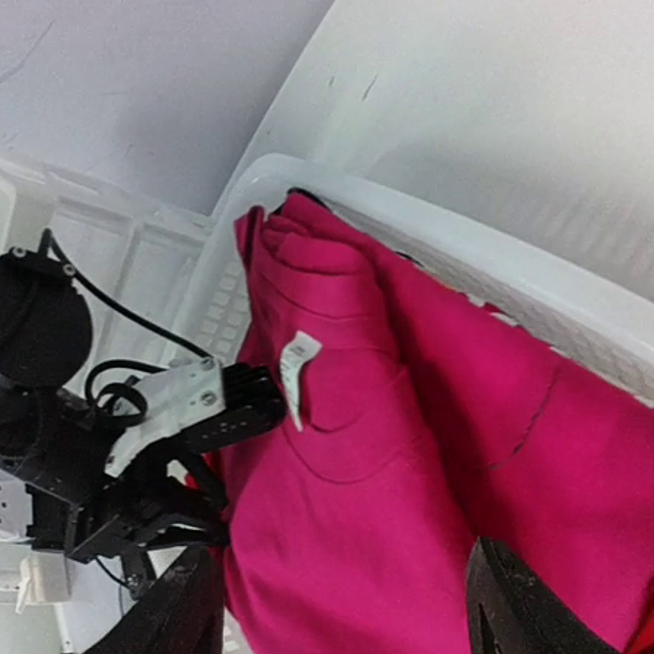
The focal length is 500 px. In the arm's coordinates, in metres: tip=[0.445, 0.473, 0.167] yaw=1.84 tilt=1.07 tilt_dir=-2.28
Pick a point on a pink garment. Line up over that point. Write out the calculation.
Pink garment: at (345, 561)
Spot straight below the gripper: (519, 531)
Error right in the image ≈ -0.070 m
Error up in the image ≈ -0.012 m
Image right, in the arm's axes = (cos(yaw), sin(yaw)) = (cos(1.84), sin(1.84)) = (-0.266, 0.964)
Image up, in the arm's axes = (-sin(yaw), cos(yaw)) = (-0.964, -0.266)
Move = error right × image right + error up × image up = -0.070 × (-0.266, 0.964) + (-0.012) × (-0.964, -0.266) = (0.030, -0.064) m
Goal = tip + move = (0.445, 0.473) + (0.030, -0.064) = (0.475, 0.409) m
Distance to move = √(0.030² + (-0.064)²) = 0.071 m
Already lined up (within 0.02 m)? 0.071 ≥ 0.02, so no
